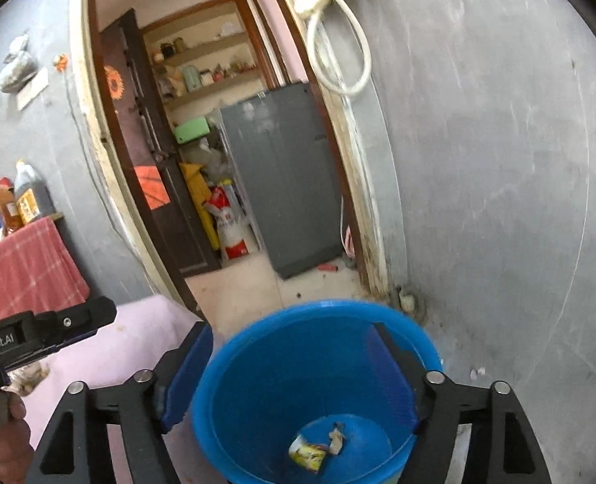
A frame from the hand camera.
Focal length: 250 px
<question>Does pixel column 115, row 393 sit beyond the 4 cm mark from the camera? Answer yes or no.</question>
<answer>yes</answer>
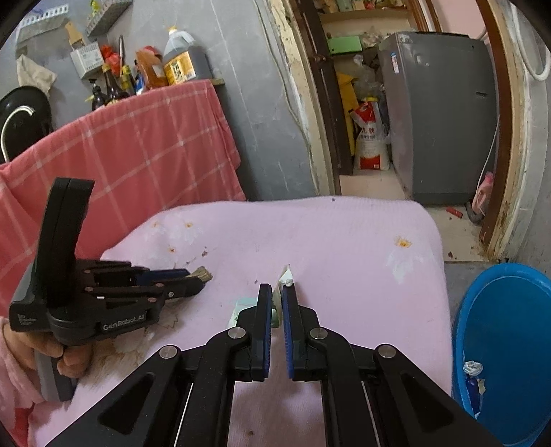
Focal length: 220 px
<question>Does pixel column 427, row 285 sit beyond the 5 cm mark from the camera? Answer yes or no.</question>
<answer>yes</answer>
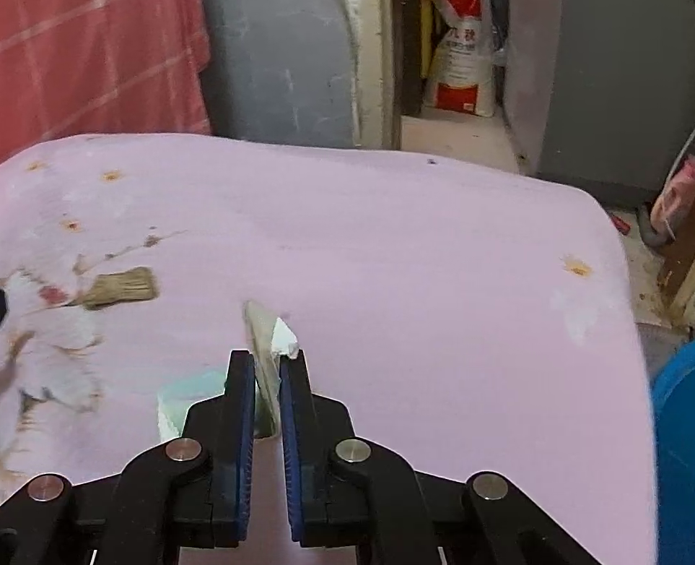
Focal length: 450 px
<question>Does pixel column 403, row 368 sit beyond the 27 cm mark from the camera? Answer yes or no.</question>
<answer>no</answer>
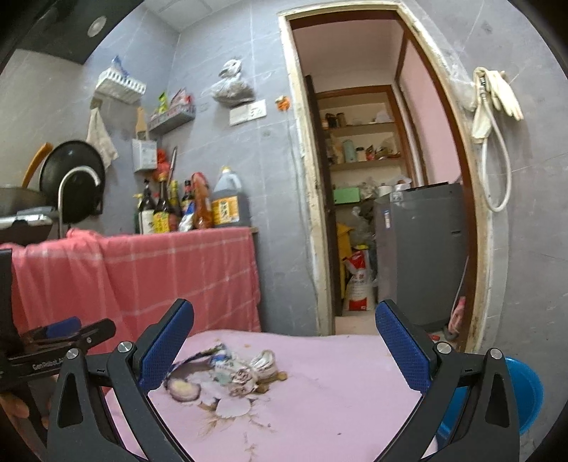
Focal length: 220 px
<question>Does pixel column 236, row 328 sit beyond the 30 cm mark from the camera? Answer yes or no.</question>
<answer>yes</answer>
